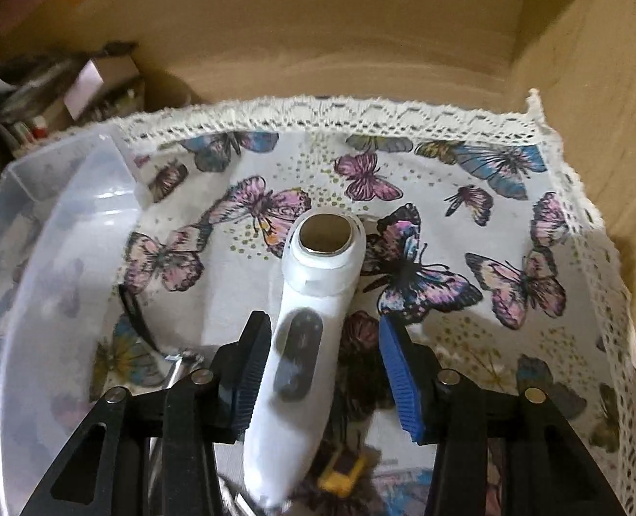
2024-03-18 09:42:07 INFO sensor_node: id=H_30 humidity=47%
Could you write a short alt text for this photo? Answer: A white handheld device with a round metal tip lies on a butterfly-print cloth between two black gripper fingers.
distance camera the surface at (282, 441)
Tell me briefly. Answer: Depth: 10.2 centimeters.
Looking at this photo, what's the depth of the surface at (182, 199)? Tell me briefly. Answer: Around 21.4 centimeters.
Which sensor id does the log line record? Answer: The log line records the sensor id H_30.
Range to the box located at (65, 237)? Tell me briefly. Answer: Roughly 20.4 centimeters.
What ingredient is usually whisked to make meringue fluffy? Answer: Egg whites
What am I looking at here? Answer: A robot gripper is poised around a white handheld gadget on a lace-edged cloth printed with butterflies, with a clear plastic container to the left.
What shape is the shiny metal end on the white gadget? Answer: It is a flat, round disc.
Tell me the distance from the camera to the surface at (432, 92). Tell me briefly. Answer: Looks like 27.6 centimeters.
